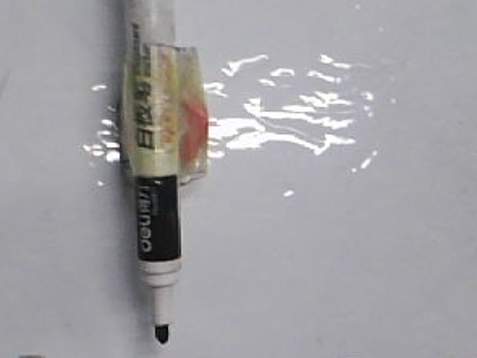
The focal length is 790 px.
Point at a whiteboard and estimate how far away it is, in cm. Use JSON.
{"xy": [447, 33], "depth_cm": 28.6}
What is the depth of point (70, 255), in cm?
27.2
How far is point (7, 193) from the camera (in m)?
0.266
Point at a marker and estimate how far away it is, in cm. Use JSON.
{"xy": [149, 106], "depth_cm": 24.5}
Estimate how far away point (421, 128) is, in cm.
29.0
